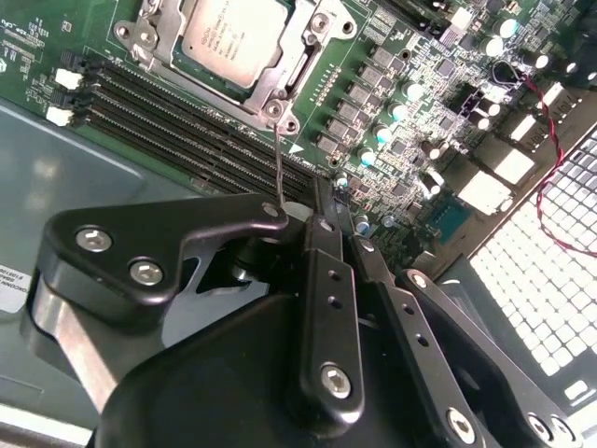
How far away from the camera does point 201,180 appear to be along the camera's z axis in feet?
0.714

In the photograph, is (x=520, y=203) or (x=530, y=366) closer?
(x=530, y=366)

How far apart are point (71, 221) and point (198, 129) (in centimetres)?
13.9

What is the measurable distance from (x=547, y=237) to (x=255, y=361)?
0.154 m

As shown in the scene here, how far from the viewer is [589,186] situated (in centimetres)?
15.7

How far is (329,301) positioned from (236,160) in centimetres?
14.4

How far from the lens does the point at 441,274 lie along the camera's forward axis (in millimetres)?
215

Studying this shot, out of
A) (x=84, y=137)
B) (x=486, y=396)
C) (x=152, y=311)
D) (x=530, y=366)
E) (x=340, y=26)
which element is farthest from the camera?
(x=84, y=137)

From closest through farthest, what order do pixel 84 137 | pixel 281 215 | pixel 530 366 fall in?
pixel 281 215
pixel 530 366
pixel 84 137

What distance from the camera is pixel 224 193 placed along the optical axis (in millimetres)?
222

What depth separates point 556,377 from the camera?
13.5 centimetres

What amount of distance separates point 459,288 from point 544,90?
0.354 feet

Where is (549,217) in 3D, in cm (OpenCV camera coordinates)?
(11.6, -0.2, 16.7)

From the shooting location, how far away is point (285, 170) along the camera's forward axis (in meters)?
0.214

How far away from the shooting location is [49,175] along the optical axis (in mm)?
209

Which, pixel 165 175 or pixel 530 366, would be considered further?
pixel 165 175

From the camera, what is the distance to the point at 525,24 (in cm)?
17.8

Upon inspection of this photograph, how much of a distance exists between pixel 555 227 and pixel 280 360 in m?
0.151

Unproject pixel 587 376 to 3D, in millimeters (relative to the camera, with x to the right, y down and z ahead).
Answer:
(99, 53, 125)

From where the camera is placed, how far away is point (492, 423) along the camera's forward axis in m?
0.084

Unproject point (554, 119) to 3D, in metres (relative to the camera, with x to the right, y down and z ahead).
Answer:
(0.130, -0.052, 0.185)

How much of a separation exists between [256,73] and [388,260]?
143 millimetres

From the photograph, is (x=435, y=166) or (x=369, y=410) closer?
(x=369, y=410)
